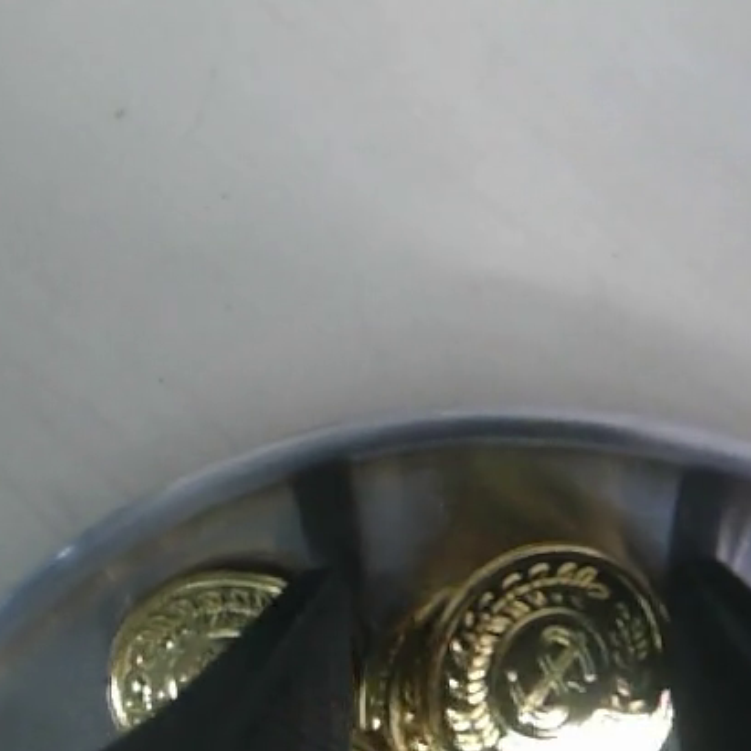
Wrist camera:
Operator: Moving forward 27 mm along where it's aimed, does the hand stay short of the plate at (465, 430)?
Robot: no
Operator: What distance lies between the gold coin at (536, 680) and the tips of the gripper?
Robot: approximately 8 mm
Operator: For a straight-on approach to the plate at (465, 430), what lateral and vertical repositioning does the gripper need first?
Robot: left by 6 mm; up by 25 mm
